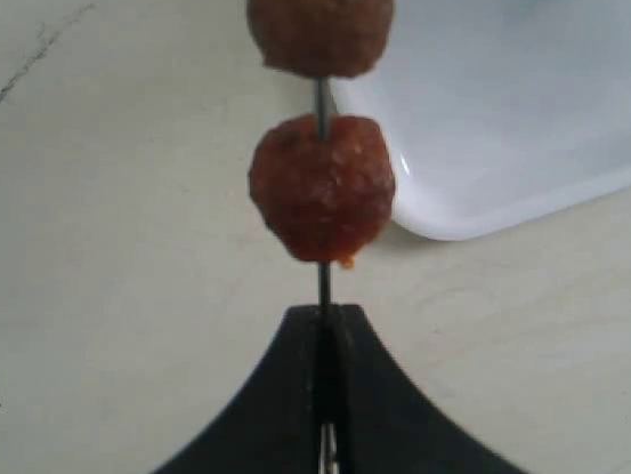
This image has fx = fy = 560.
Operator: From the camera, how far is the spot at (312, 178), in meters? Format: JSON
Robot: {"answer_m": 0.093}
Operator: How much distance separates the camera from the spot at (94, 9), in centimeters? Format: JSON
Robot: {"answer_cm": 21.2}
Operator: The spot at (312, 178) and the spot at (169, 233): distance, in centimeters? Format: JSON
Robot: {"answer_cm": 12.6}
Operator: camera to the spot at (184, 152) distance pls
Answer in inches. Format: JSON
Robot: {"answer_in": 8.2}
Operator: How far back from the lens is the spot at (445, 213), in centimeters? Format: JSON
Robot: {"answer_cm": 20.0}
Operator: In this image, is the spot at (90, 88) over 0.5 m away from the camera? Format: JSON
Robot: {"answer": false}
